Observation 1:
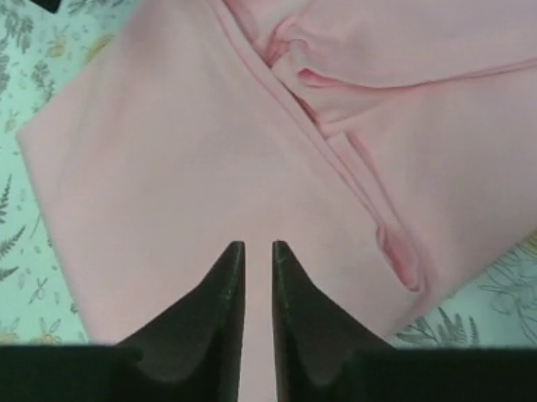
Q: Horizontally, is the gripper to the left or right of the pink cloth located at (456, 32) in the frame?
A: left
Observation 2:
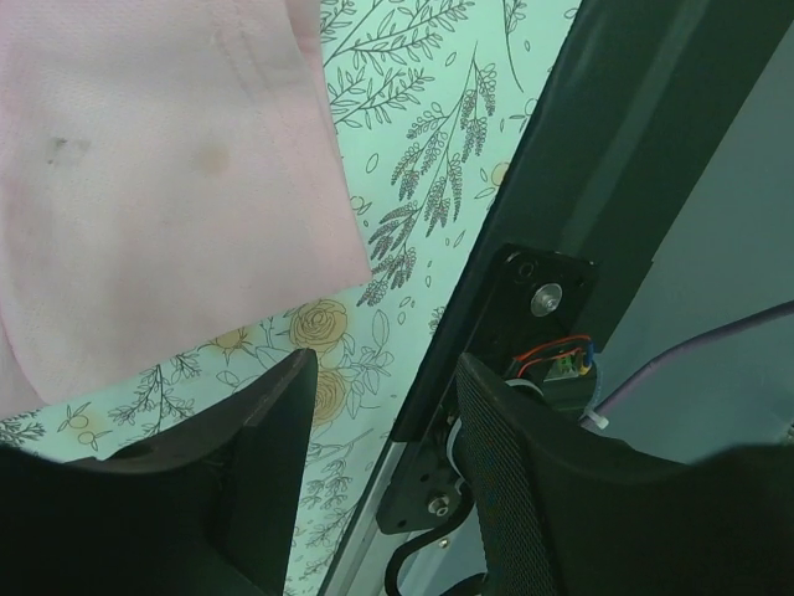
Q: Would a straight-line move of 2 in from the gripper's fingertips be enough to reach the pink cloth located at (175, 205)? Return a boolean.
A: false
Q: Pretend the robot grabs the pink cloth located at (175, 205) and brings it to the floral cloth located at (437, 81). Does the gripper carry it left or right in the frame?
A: right
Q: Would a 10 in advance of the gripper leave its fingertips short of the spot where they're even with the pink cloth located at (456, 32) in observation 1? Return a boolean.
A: false
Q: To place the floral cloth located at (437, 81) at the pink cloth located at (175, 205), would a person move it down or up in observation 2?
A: down
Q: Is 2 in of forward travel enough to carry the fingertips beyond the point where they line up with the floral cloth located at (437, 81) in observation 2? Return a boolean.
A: false
